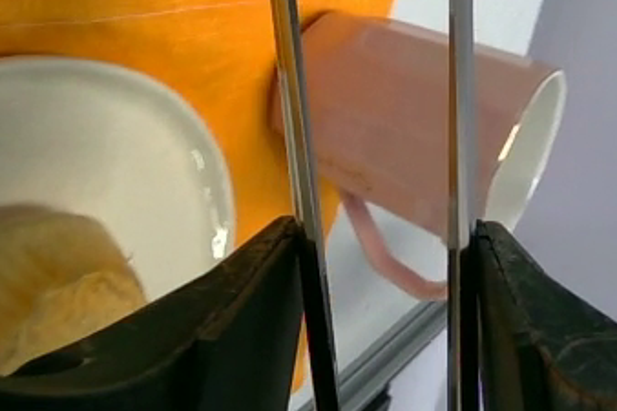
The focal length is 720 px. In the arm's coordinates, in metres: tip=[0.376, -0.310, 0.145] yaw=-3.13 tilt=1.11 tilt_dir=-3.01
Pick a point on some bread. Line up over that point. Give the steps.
Bread: at (35, 280)
Where the gripper would land: (11, 84)
Offset right in the picture ≈ -0.030 m (as if seen from straight overhead; perspective puts the point's pixel right of the landing spot)
Offset up in the picture ≈ -0.032 m
Picture right, in the arm's axes = (cos(yaw), sin(yaw)) = (cos(-3.13), sin(-3.13)) = (-1.000, -0.012)
Picture up, in the arm's axes = (-sin(yaw), cos(yaw)) = (0.012, -1.000)
Move = offset right × picture right + offset up × picture up = -0.030 × (-1.000, -0.012) + (-0.032) × (0.012, -1.000) = (0.030, 0.032) m
Target = tip + move = (0.376, -0.310) + (0.030, 0.032) = (0.406, -0.278) m
Distance to move = √(0.030² + 0.032²) = 0.044 m
Lined up before moving (within 0.02 m)? 0.044 ≥ 0.02, so no
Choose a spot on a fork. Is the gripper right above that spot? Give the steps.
Fork: at (324, 358)
Where the gripper would land: (11, 84)
Offset right in the picture ≈ -0.026 m (as if seen from straight overhead; perspective puts the point's pixel right of the landing spot)
Offset up in the picture ≈ -0.008 m
Picture right, in the arm's axes = (cos(yaw), sin(yaw)) = (cos(-3.13), sin(-3.13)) = (-1.000, -0.012)
Picture up, in the arm's axes = (-sin(yaw), cos(yaw)) = (0.012, -1.000)
Move = offset right × picture right + offset up × picture up = -0.026 × (-1.000, -0.012) + (-0.008) × (0.012, -1.000) = (0.026, 0.008) m
Target = tip + move = (0.376, -0.310) + (0.026, 0.008) = (0.402, -0.302) m
Distance to move = √(0.026² + 0.008²) = 0.027 m
Lined up (within 0.02 m)? 0.027 ≥ 0.02, so no
